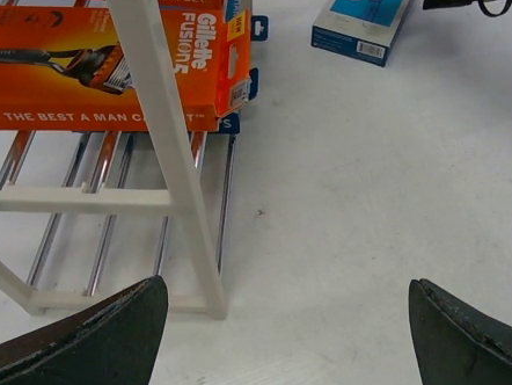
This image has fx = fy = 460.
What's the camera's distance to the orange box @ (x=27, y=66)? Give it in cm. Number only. 29.2
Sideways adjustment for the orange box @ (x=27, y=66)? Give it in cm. 17.8 to the left
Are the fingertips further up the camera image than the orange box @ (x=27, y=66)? no
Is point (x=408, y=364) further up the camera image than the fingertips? no
